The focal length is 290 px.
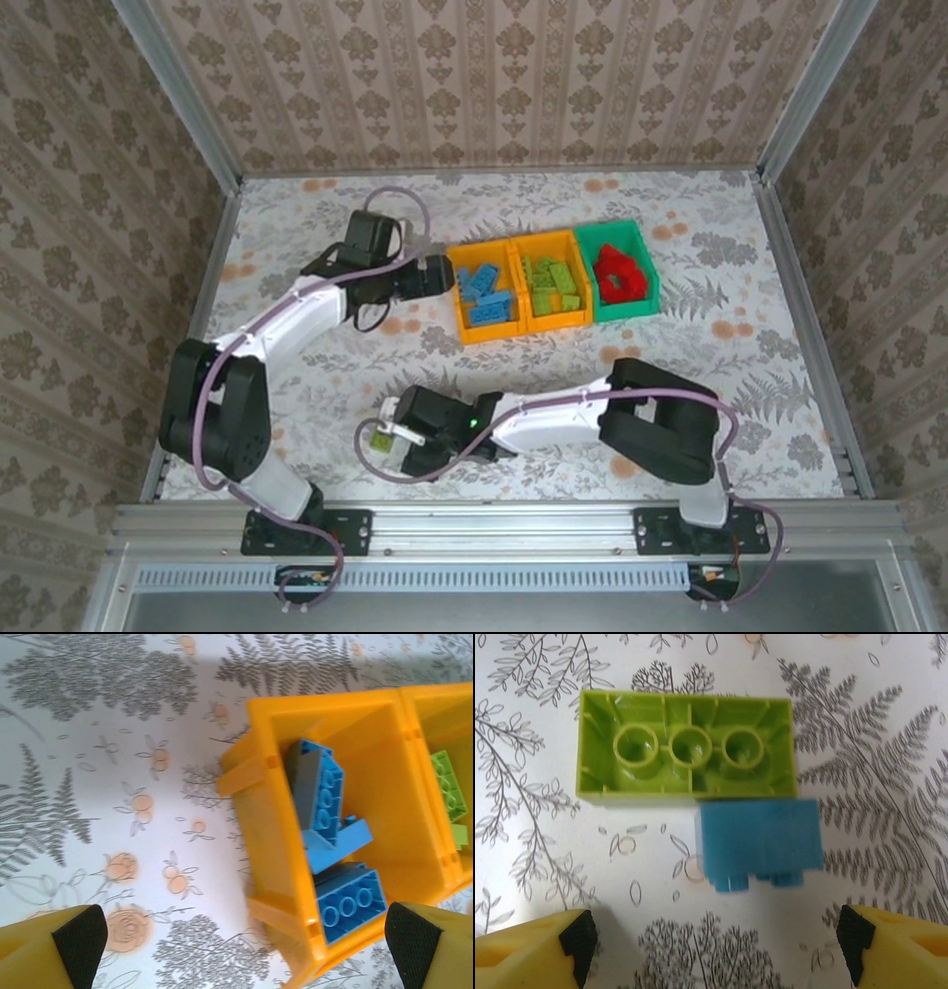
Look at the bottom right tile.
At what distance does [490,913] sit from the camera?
0.304 feet

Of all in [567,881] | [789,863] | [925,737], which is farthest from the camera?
[925,737]

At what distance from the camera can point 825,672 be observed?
0.119 metres

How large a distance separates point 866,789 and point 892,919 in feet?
0.177

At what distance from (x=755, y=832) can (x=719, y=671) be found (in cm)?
7.2

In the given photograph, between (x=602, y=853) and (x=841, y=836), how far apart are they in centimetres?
8.8

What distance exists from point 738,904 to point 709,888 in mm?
12

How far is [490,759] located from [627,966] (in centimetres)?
8.5

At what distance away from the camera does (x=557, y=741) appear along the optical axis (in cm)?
10.2

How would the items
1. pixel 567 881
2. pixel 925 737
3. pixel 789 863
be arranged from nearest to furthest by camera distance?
pixel 789 863 → pixel 567 881 → pixel 925 737

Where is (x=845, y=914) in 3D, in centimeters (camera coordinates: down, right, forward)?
(3.2, 4.1, 8.9)

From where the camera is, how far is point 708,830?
73 millimetres

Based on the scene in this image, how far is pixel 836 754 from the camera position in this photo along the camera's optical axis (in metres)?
0.115

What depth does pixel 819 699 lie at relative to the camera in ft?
0.384

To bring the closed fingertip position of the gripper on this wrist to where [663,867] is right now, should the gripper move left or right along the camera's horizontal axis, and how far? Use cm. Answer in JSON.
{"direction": "left", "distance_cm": 1.9}

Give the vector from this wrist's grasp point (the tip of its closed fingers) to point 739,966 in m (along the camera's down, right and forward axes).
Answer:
(0.019, 0.008, 0.007)

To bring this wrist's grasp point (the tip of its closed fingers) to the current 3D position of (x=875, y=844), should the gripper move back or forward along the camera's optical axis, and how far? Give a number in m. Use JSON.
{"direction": "forward", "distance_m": 0.019}

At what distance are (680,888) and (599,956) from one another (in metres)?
0.035

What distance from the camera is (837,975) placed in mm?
104

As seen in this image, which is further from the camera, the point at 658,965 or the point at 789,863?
the point at 658,965

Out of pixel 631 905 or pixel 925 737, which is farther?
pixel 925 737

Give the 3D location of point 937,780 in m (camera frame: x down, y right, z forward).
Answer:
(-0.013, 0.093, 0.119)

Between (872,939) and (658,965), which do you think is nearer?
(872,939)

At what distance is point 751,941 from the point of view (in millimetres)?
102

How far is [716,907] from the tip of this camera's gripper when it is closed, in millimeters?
9

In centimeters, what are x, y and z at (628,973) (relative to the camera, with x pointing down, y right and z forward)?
(5.4, -2.9, 9.6)

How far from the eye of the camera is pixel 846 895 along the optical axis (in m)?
0.108
